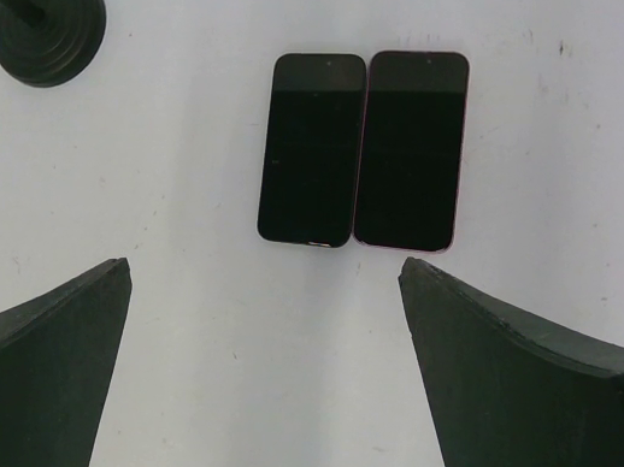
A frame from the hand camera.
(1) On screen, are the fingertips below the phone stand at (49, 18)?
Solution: Yes.
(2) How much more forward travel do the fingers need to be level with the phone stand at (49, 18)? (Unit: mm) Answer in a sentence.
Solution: The axial distance from the jaws to the phone stand at (49, 18) is 312 mm.
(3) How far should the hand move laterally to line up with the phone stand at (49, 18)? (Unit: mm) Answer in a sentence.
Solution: Measured left/right from the fingertips, the phone stand at (49, 18) sits 191 mm left.
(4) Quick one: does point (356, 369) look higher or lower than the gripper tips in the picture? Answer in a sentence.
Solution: In the picture, point (356, 369) appears lower than the gripper tips.
